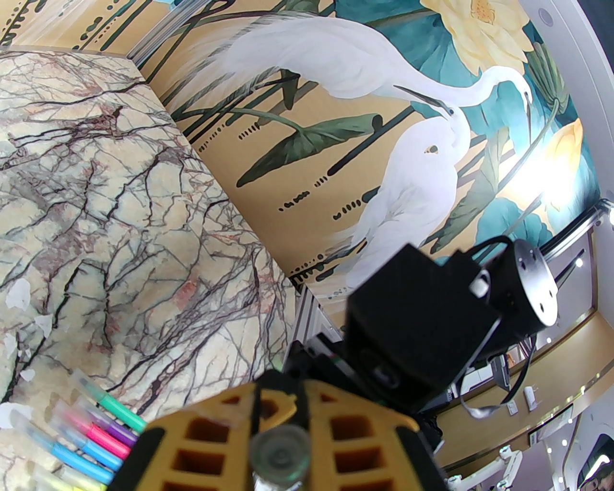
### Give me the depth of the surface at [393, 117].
Its depth is about 0.630 meters.

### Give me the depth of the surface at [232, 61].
Its depth is about 0.642 meters.

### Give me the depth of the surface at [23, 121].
Its depth is about 0.284 meters.

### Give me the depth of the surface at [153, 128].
Its depth is about 0.560 meters.

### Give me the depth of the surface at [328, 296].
Its depth is about 0.801 meters.

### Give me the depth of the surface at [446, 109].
Its depth is about 0.597 meters.

